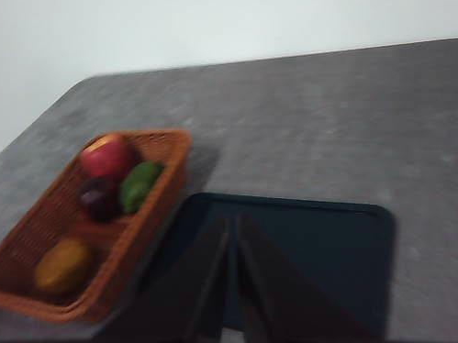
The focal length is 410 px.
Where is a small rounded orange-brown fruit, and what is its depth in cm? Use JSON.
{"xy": [63, 266], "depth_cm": 47.8}
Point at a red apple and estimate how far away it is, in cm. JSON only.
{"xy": [108, 156], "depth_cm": 59.3}
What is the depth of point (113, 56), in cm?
98.3
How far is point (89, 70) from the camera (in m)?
1.04
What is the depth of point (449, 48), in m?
0.65
